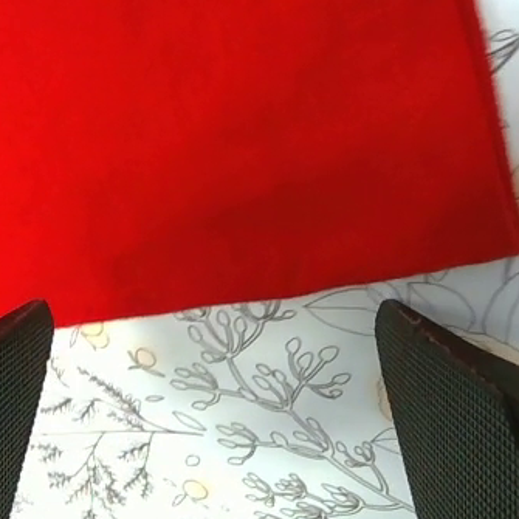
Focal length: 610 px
**Must the end effector translate rightward to align with the red cloth at (123, 85)? Answer yes or no.**
no

**How far am I from the table cloth at (216, 445), measured at the fingertips? Give it in m.**
Around 0.065 m, I'd say.

